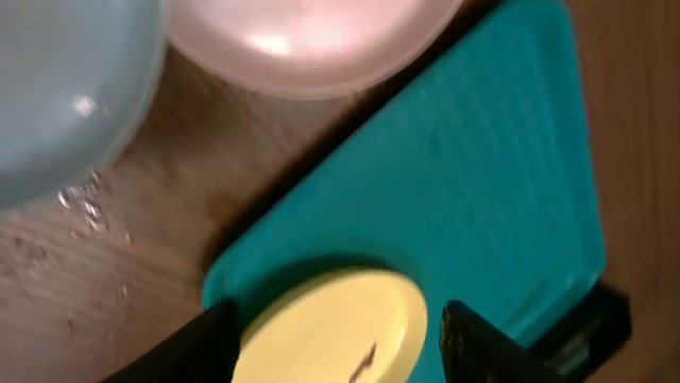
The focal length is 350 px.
Query: Splitting the photo down the middle, which half would be wrong to throw away if the part of the blue plate near (64, 101) is needed, left or right?
Result: Left
Query: Looking at this photo directly, which side of the picture is the blue plate near (64, 101) on, right or left?
Result: Left
